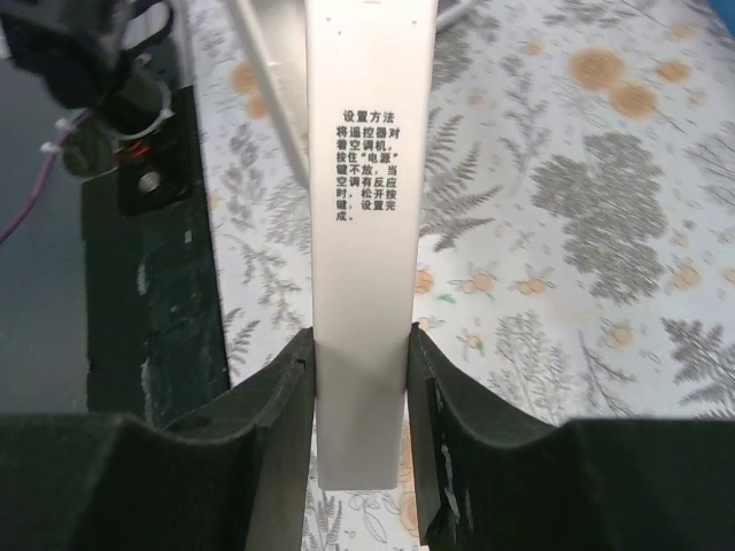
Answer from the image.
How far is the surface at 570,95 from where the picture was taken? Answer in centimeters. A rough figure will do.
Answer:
35 cm
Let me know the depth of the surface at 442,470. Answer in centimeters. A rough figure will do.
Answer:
8 cm
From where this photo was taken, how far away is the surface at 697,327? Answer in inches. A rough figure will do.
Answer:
11 in
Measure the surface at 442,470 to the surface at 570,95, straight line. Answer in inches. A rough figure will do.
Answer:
14 in
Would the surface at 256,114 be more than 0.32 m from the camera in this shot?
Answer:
Yes
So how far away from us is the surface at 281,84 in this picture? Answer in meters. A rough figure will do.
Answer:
0.12 m
